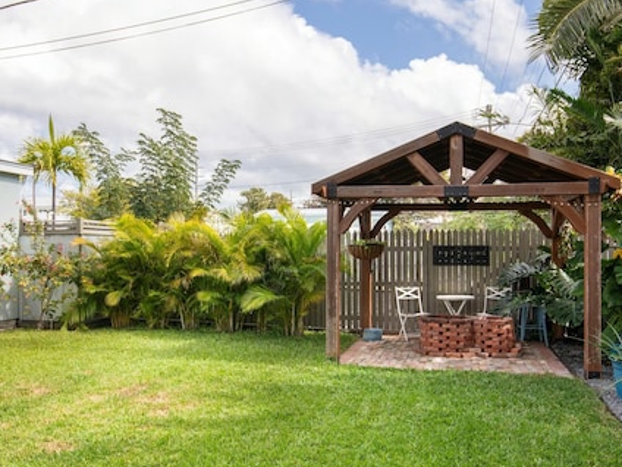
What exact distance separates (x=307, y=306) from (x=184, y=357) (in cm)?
259

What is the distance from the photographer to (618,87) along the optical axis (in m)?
11.0

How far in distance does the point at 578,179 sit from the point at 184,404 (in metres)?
4.98

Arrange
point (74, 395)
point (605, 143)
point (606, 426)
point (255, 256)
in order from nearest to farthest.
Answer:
point (606, 426)
point (74, 395)
point (255, 256)
point (605, 143)

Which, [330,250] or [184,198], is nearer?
[330,250]

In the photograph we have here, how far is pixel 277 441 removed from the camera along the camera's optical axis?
12.7 feet

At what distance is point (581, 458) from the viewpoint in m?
3.53

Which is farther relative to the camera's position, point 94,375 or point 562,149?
point 562,149

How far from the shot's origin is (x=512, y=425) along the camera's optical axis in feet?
13.8

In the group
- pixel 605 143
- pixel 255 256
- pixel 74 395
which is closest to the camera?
pixel 74 395

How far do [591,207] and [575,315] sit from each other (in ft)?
5.29

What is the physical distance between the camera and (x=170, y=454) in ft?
12.0

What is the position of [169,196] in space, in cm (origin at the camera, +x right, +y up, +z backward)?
(-517, 136, -1958)

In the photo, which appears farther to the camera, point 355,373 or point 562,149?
point 562,149

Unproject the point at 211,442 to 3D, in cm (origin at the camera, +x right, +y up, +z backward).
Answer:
(-72, -151, -387)

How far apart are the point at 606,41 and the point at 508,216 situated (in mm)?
7720

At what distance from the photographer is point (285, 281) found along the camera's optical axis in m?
8.82

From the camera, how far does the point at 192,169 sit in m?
20.5

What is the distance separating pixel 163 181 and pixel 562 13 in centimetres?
1630

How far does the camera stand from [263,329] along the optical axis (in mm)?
9389

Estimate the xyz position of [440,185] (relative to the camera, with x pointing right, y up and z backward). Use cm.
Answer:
(156, 57, -642)

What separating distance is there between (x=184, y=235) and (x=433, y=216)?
1877cm

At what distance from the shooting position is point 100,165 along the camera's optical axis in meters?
20.7
